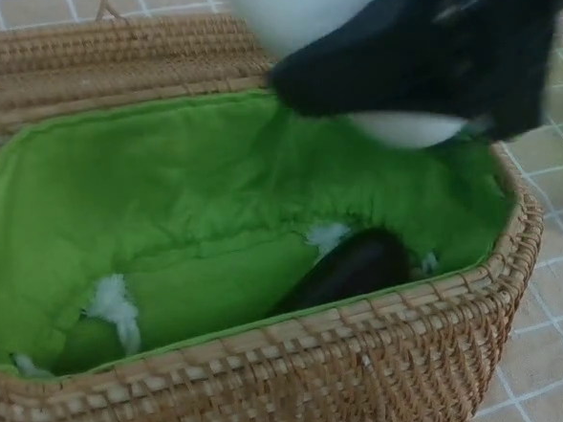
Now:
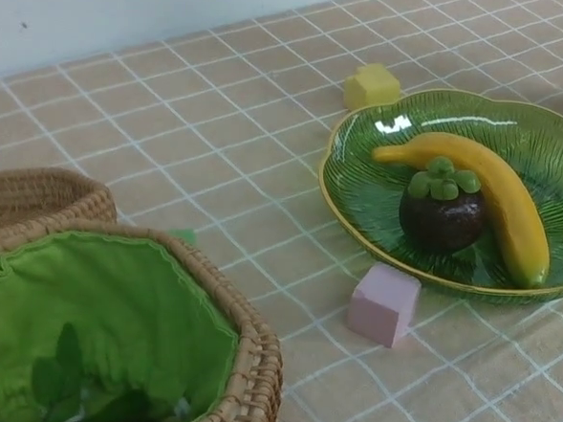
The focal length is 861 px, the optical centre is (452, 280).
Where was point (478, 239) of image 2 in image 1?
out of view
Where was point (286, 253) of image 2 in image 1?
[532, 141]
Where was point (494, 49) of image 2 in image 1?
out of view
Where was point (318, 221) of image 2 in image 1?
out of view
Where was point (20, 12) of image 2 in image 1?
out of view
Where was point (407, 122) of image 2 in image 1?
out of view
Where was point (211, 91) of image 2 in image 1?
out of view
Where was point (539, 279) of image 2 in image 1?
out of view
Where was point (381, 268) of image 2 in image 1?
out of view
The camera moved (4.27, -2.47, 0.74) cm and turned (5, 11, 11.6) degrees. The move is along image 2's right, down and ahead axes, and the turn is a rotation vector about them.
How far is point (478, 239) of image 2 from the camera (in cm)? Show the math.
Same point in image 1: out of view, so can't triangulate
Depth by eye ≈ 63.7 cm
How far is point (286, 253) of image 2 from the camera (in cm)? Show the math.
Same point in image 1: (532, 141)
Lens distortion: small
Without the rotation = (532, 141) rotated by (-5, -11, -11.6) degrees = (345, 220)
Disparity in x = 345 − 286 = 59 px
Pixels from centre = 345 − 452 = -107 px
Depth = (focal length × move right − pixels from centre × move ahead) / disparity = (861 × 4.27 − (-107) × 0.74) / 59 = (3676.47 − (-79.18)) / 59 = 3755.65 / 59 = 63.7 cm
